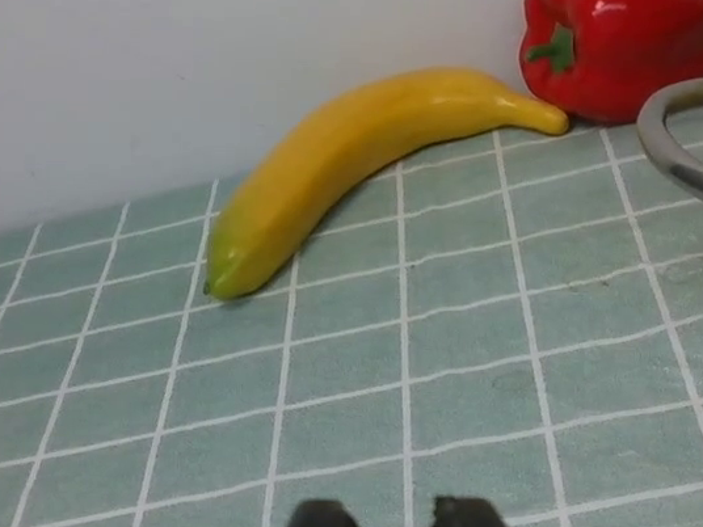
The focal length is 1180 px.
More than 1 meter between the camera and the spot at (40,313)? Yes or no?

no

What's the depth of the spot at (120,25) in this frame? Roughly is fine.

0.55 meters

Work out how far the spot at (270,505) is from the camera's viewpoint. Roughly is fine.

0.37 meters

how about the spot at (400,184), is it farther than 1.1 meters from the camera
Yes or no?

no

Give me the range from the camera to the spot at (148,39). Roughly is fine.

0.55 meters

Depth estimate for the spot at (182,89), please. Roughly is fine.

0.57 meters

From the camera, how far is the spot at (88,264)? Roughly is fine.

0.54 meters

